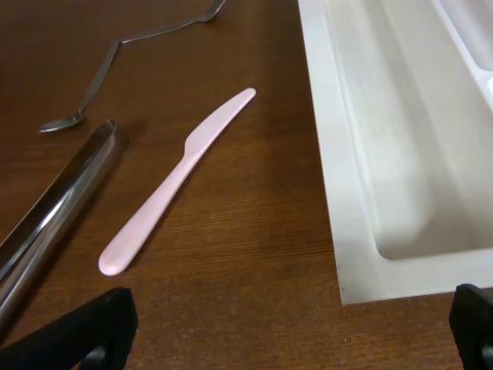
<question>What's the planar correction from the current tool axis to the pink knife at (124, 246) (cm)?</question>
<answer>Left 11.2 centimetres; down 5.9 centimetres.</answer>
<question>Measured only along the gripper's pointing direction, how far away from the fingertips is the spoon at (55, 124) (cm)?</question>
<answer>21.9 centimetres.</answer>
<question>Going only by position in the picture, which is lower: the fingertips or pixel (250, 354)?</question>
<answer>Pixel (250, 354).</answer>
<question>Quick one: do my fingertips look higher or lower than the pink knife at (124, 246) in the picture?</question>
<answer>Lower.</answer>
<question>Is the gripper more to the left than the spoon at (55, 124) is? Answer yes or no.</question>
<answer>No.</answer>
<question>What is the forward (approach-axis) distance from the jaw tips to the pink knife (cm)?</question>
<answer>10.8 centimetres.</answer>
